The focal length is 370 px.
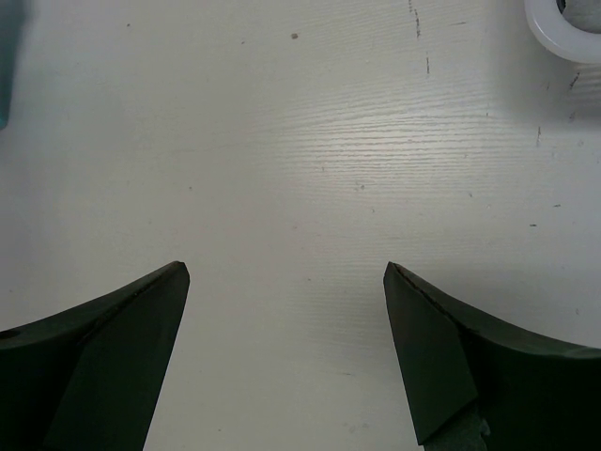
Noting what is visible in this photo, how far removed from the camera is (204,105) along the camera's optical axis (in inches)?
15.24

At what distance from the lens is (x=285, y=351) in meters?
0.375

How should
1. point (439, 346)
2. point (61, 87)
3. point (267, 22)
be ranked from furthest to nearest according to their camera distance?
point (61, 87)
point (267, 22)
point (439, 346)

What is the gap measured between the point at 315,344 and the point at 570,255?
229mm

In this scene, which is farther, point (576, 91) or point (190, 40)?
point (190, 40)

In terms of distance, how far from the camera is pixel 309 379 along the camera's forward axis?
36.8cm

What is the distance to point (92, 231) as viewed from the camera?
46.0 centimetres

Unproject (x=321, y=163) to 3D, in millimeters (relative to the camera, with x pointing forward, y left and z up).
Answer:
(346, -19, 64)

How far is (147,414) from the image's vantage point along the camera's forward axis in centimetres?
11.4

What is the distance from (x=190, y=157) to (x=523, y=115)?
1.035ft

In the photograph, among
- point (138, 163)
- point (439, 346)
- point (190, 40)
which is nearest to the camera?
point (439, 346)

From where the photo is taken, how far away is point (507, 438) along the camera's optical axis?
0.222ft

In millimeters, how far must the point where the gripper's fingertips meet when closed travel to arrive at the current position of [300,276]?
215

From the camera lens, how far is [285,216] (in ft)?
1.190

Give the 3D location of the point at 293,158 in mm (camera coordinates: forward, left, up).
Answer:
(355, 7, 70)

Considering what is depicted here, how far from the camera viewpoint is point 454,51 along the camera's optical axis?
0.298m

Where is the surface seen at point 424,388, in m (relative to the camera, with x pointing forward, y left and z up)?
(0.104, -0.035, -0.045)

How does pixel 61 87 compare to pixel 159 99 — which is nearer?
pixel 159 99

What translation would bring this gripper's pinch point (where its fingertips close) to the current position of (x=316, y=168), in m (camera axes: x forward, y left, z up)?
(0.198, -0.022, 0.076)

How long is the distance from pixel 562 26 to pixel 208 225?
32.9 centimetres

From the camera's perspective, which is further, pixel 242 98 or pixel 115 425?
pixel 242 98

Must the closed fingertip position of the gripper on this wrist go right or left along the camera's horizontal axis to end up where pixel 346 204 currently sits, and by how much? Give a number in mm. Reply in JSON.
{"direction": "right", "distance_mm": 48}

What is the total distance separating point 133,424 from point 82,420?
28 mm

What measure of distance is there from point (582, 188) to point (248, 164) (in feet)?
0.938

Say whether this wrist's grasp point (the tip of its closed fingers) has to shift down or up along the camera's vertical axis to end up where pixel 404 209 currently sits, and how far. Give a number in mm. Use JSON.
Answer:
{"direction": "up", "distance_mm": 35}

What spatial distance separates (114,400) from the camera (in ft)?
0.305

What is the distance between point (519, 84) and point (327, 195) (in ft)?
0.586
